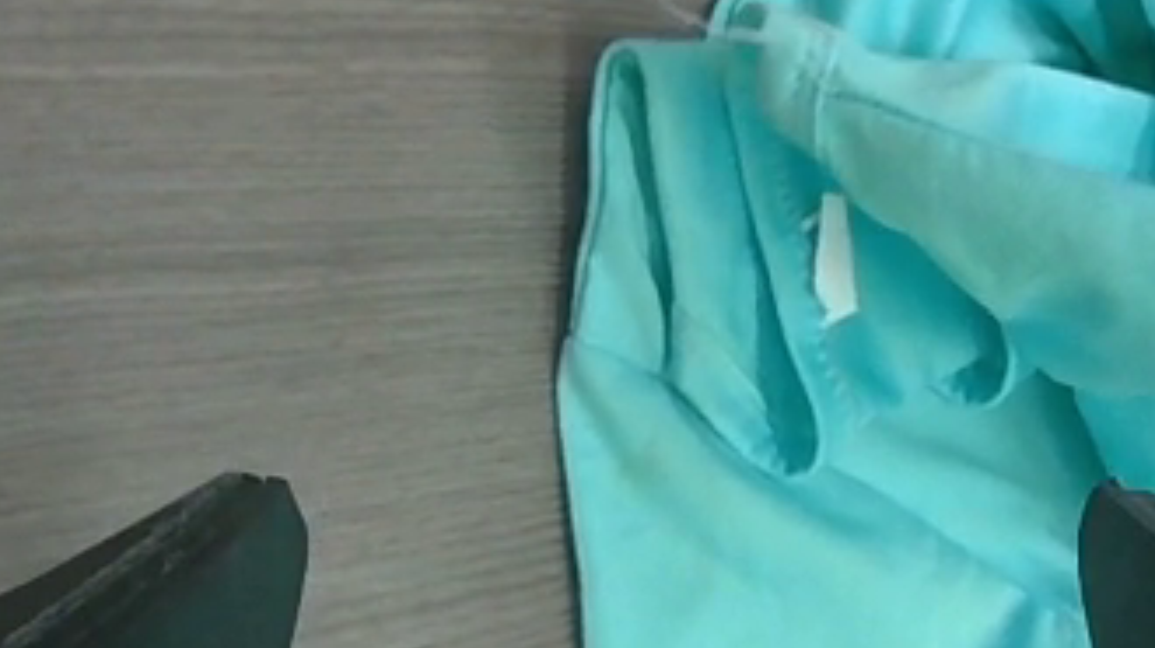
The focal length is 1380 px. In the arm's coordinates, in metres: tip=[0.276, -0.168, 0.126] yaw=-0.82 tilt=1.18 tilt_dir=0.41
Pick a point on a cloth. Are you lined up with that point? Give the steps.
Cloth: at (1037, 183)
Going straight down, the gripper lands at: (279, 546)
Offset right in the image ≈ 0.110 m
Offset up in the image ≈ 0.066 m
Image right, in the arm's axes = (cos(yaw), sin(yaw)) = (cos(-0.82), sin(-0.82)) = (0.682, -0.731)
Image up, in the arm's axes = (-sin(yaw), cos(yaw)) = (0.731, 0.682)
Move = offset right · image right + offset up · image up = 0.110 · (0.682, -0.731) + 0.066 · (0.731, 0.682) = (0.123, -0.035) m
Goal = tip + move = (0.276, -0.168) + (0.123, -0.035) = (0.399, -0.203) m
Distance to move = √(0.123² + (-0.035)²) = 0.128 m
Lined up (within 0.02 m)? 0.128 ≥ 0.02, so no
